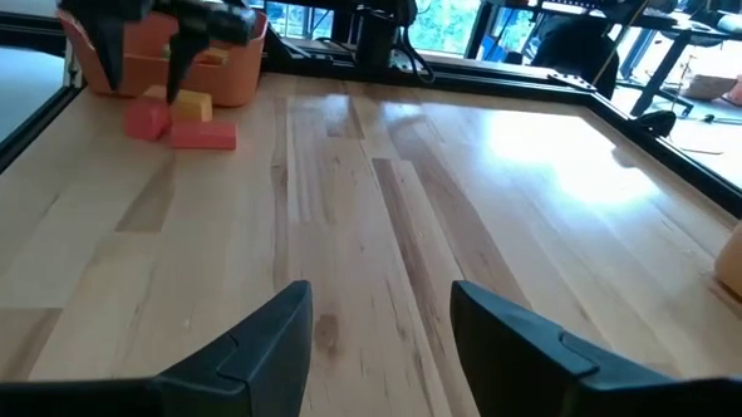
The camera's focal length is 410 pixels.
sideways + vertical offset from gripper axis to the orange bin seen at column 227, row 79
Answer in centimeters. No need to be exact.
14 centimetres to the left, then 5 centimetres up
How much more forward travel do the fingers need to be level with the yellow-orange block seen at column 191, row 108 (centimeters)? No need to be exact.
33 centimetres
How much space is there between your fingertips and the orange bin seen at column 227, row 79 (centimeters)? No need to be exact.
40 centimetres
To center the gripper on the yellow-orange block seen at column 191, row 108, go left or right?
left
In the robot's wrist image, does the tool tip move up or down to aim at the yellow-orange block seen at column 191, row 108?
up
